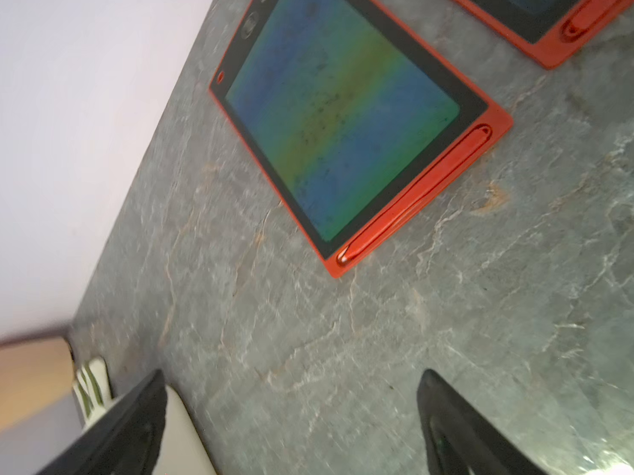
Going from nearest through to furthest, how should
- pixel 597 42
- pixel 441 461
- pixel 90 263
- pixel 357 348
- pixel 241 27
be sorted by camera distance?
1. pixel 441 461
2. pixel 597 42
3. pixel 357 348
4. pixel 241 27
5. pixel 90 263

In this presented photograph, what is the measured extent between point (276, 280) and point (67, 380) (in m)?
0.570

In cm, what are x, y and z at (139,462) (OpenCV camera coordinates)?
(-5.2, 6.1, 8.2)

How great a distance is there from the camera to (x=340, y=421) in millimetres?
238

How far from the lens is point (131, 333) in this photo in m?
0.412

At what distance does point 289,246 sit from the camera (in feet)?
0.826

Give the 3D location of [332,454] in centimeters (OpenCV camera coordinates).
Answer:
(1.1, 16.5, 24.5)

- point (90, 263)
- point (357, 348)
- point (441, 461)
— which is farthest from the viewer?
point (90, 263)

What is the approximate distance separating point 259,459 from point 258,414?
0.141ft

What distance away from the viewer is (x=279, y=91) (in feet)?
0.799

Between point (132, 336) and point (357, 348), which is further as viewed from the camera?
point (132, 336)

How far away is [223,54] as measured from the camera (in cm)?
27.4

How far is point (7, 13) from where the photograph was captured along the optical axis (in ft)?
0.666

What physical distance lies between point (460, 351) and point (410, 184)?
103 millimetres

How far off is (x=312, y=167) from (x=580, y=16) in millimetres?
163

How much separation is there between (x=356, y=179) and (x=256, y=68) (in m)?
0.140

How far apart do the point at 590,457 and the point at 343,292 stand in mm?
149

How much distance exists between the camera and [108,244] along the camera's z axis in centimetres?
43.9

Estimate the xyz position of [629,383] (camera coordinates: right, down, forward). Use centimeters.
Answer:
(14.8, 6.5, 15.6)

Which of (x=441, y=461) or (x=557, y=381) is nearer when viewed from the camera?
(x=441, y=461)

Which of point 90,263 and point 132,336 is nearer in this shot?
point 132,336

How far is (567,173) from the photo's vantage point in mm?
160

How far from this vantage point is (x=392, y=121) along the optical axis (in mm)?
199
